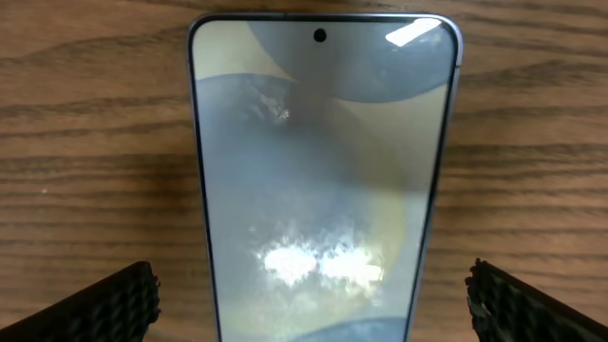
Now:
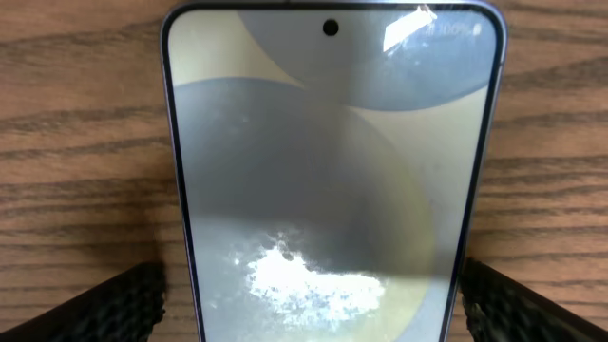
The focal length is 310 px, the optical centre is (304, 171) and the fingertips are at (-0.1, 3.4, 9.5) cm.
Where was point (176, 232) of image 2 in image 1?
[195, 200]
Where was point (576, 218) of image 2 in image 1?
[531, 198]
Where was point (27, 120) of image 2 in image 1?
[80, 104]
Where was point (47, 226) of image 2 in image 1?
[92, 191]
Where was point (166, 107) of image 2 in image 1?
[190, 97]
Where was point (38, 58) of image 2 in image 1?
[91, 55]
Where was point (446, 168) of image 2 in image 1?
[413, 149]
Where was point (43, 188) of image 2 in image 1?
[89, 160]
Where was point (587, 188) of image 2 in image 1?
[540, 172]
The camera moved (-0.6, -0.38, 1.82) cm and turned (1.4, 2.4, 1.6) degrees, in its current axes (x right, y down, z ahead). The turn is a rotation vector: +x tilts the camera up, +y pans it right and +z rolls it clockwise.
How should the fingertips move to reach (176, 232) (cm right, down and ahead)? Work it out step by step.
In image 1: (195, 200)
Lens distortion: small
With the camera's turn undone = (195, 200) rotated by (-1.4, -2.4, -1.6) degrees = (181, 211)
Parallax in y = 211 - 232 = -21 px
Pixels from centre = 211 - 171 = 40 px
Depth = (focal length * move down - pixels from centre * move ahead) / parallax = (310 * (-0.38) - 40 * 1.82) / (-21) = (-117.8 - 72.8) / (-21) = -190.6 / (-21) = 9.1 cm
Right of the camera = (x - centre x) * depth / focal length = (176 - 304) * 9.1 / 310 = -3.8 cm
Down from the camera = (y - centre y) * depth / focal length = (232 - 171) * 9.1 / 310 = 1.8 cm
From the fingertips = (right, down, depth) - fingertips = (-3.8, 1.8, 9.1) - (-0.1, 3.4, 9.5) = (-3.7, -1.6, -0.4) cm
Is that point where the fingertips would close? maybe
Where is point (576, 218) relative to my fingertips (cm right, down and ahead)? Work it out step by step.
In image 1: (531, 198)
Lens distortion: small
With the camera's turn undone = (531, 198) rotated by (-1.4, -2.4, -1.6) degrees = (513, 199)
Parallax in x = 513 - 576 = -63 px
Pixels from centre = 513 - 304 = 209 px
Depth = (focal length * move right - pixels from centre * move ahead) / parallax = (310 * (-0.6) - 209 * 1.82) / (-63) = (-186 - 380.38) / (-63) = -566.38 / (-63) = 9.0 cm
Right of the camera = (x - centre x) * depth / focal length = (576 - 304) * 9.0 / 310 = 7.9 cm
Down from the camera = (y - centre y) * depth / focal length = (218 - 171) * 9.0 / 310 = 1.4 cm
From the fingertips = (right, down, depth) - fingertips = (7.9, 1.4, 9.0) - (-0.1, 3.4, 9.5) = (8.0, -2.0, -0.5) cm
Is that point where the fingertips would close? no
